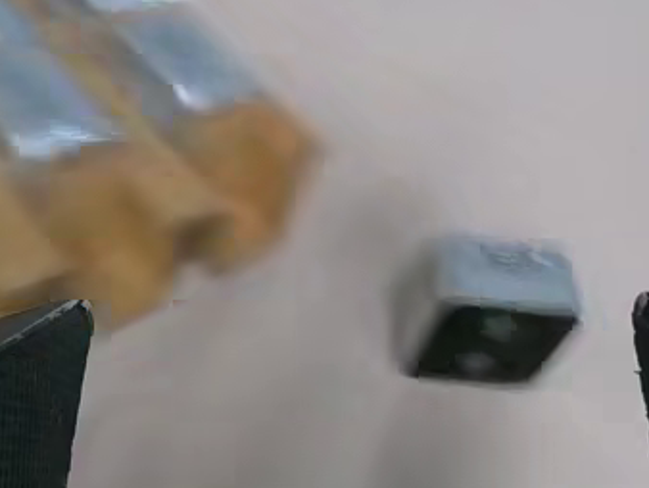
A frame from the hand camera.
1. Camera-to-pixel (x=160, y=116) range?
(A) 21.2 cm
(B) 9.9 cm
(A) 21.2 cm
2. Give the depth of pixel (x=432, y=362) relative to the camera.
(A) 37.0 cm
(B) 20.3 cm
(B) 20.3 cm
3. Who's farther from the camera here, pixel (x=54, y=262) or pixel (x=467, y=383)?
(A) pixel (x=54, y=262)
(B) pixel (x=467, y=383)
(B) pixel (x=467, y=383)
